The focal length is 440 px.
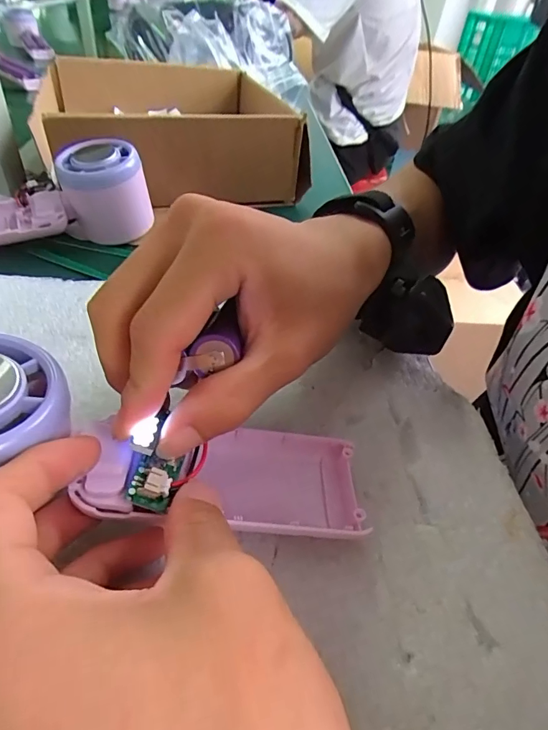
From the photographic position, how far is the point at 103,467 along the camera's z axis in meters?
0.151

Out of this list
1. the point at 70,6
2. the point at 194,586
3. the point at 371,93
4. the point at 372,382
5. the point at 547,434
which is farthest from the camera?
the point at 70,6

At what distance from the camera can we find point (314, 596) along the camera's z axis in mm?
156

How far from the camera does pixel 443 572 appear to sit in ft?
0.535

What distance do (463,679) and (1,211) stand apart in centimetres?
37.6

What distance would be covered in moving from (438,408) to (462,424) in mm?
14

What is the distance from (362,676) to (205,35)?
0.602m

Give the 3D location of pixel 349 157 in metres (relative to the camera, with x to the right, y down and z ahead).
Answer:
(0.209, -0.578, 1.227)

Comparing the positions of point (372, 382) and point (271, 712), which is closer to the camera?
point (271, 712)

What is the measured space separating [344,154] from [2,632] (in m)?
1.322

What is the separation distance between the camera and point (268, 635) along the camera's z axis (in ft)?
0.286

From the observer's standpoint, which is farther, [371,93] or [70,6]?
[70,6]

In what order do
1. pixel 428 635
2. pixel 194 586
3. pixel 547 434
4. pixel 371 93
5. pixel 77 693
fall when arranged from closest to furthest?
pixel 77 693
pixel 194 586
pixel 428 635
pixel 547 434
pixel 371 93

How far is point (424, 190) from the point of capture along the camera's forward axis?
293mm

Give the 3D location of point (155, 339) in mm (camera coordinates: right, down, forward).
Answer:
(-37, -8, 137)

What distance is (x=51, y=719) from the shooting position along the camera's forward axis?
0.231 feet

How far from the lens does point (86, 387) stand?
0.212m

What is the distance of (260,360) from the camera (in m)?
0.154

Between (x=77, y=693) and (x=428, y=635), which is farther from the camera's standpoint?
(x=428, y=635)

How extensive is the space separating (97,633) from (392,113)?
1.390 meters

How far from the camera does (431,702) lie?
0.439ft

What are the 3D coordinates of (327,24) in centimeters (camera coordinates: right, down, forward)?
(12.3, -78.1, 101.1)
